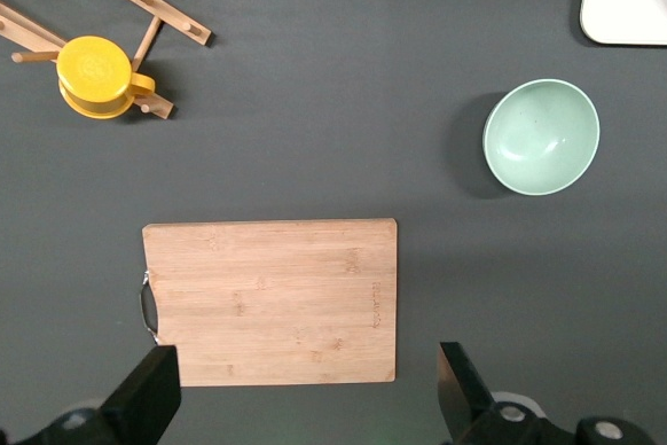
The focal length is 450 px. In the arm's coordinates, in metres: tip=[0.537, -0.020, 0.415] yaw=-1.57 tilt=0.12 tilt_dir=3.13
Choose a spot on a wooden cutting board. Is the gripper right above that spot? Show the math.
Wooden cutting board: pixel (274, 302)
Going straight down, the gripper lands at: (330, 183)
Gap right in the image ≈ -0.079 m
Gap up in the image ≈ -0.158 m
Image right, in the arm's axes = (cos(yaw), sin(yaw)) = (cos(-1.57), sin(-1.57)) = (0.001, -1.000)
Image up, in the arm's axes = (-sin(yaw), cos(yaw)) = (1.000, 0.001)
Move = gap right × image right + gap up × image up = -0.079 × (0.001, -1.000) + (-0.158) × (1.000, 0.001) = (-0.158, 0.079) m
New position = tip + move = (0.537, -0.020) + (-0.158, 0.079) = (0.379, 0.059) m
Distance to move = √((-0.158)² + 0.079²) = 0.177 m
Lined up (within 0.02 m)? 0.177 ≥ 0.02, so no
